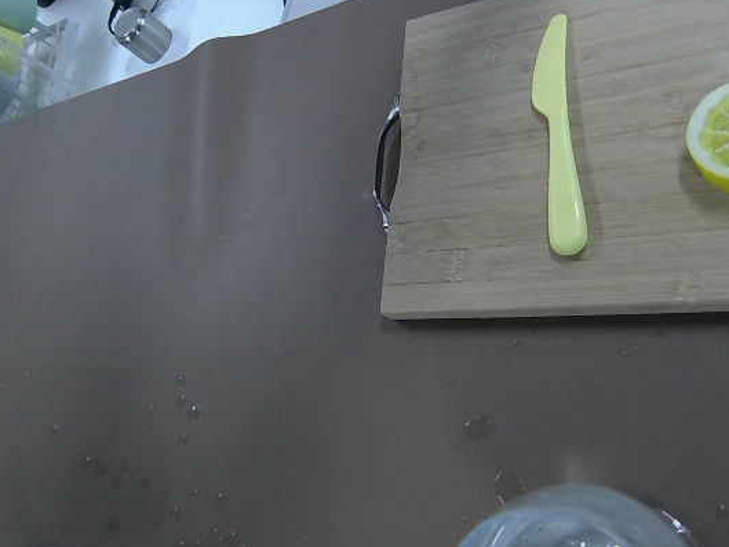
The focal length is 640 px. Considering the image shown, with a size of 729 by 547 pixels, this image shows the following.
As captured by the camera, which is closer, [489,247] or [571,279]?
[571,279]

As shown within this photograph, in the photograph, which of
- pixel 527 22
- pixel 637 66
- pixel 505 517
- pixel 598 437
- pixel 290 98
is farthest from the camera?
pixel 290 98

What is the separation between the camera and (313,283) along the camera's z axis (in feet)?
1.59

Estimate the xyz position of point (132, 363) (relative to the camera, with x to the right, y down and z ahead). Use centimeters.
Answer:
(-20.1, 7.8, 55.6)

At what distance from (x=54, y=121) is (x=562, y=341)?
64.2 cm

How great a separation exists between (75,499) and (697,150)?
533 millimetres

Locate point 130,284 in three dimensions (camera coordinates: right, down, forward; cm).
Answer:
(-21.6, 1.0, 58.9)

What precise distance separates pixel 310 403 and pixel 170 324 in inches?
6.54

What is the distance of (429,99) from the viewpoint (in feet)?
1.51

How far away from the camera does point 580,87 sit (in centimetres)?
40.5

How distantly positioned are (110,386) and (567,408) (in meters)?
0.39

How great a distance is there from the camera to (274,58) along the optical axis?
58.5cm

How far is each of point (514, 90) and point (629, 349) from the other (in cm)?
18.6

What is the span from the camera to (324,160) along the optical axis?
1.699 feet

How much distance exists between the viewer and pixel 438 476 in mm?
394

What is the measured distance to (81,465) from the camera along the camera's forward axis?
1.804 feet

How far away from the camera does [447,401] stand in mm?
405

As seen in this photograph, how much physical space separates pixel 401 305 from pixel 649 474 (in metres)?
0.17

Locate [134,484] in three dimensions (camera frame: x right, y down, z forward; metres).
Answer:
(-0.184, 0.169, 0.514)

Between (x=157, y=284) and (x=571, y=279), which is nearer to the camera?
(x=571, y=279)

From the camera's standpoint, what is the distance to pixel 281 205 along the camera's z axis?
1.723 ft

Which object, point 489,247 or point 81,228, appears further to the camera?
point 81,228

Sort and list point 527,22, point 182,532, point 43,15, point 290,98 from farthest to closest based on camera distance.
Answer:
point 43,15 → point 290,98 → point 182,532 → point 527,22
